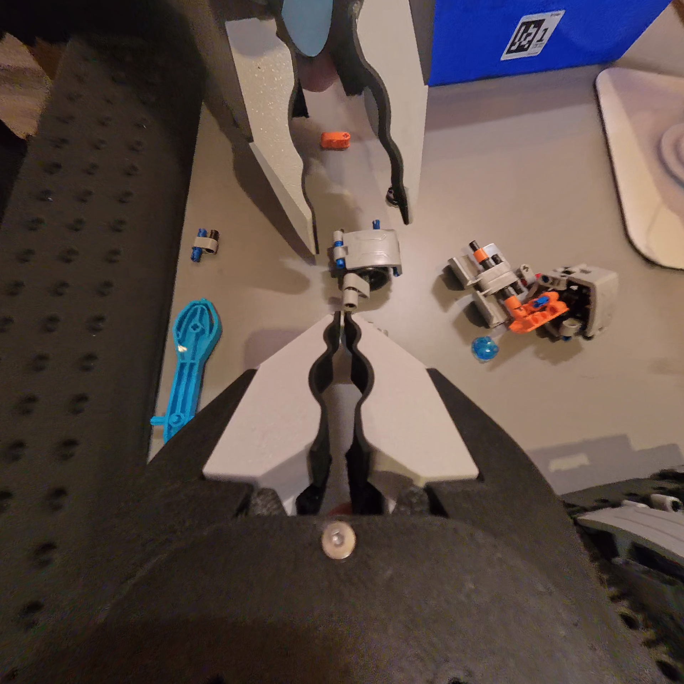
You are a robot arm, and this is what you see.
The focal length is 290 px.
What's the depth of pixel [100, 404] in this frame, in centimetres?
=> It's roughly 14.6 centimetres from the lens.
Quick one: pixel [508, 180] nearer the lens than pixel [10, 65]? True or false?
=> true
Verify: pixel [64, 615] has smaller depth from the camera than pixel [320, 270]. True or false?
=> true
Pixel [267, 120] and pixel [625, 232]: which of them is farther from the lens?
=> That would be pixel [625, 232].
